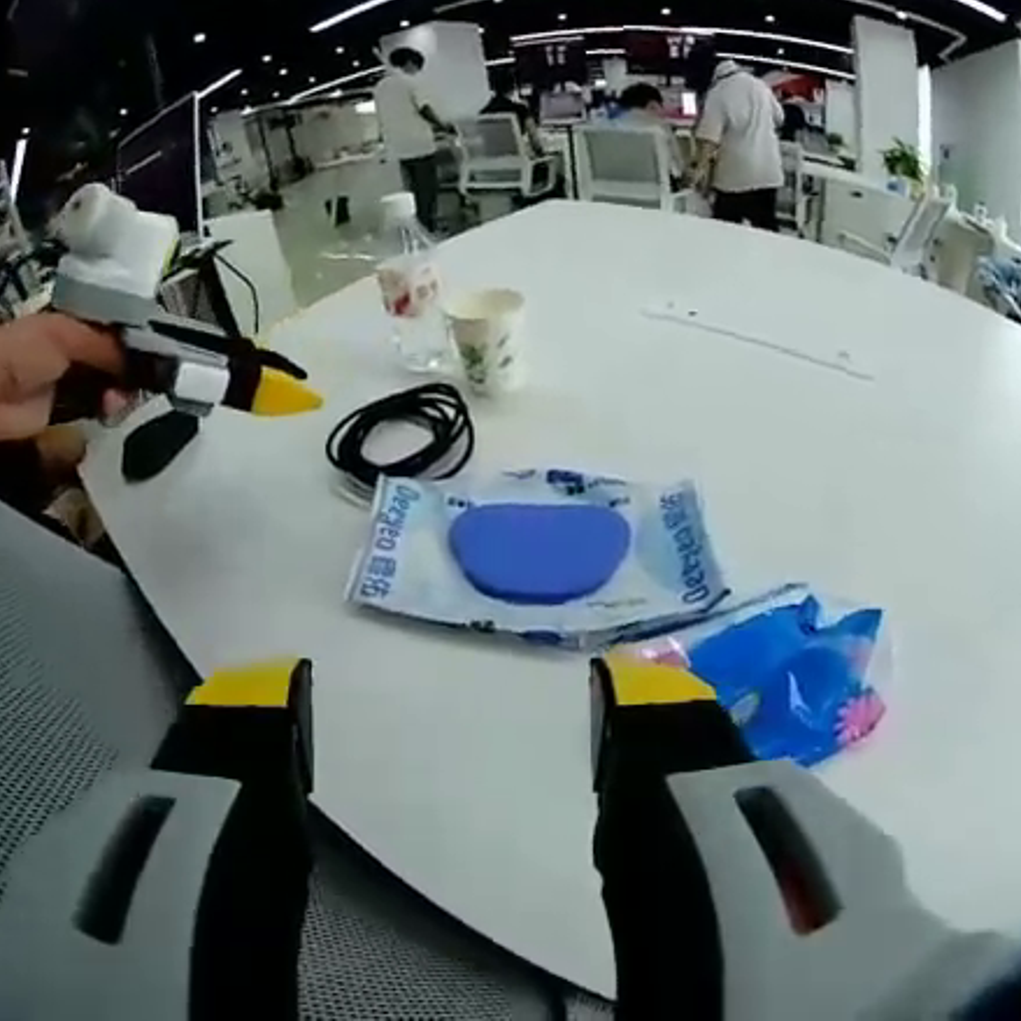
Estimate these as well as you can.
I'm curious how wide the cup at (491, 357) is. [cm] 5.6 centimetres
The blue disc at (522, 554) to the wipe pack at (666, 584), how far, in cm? 8.5 centimetres
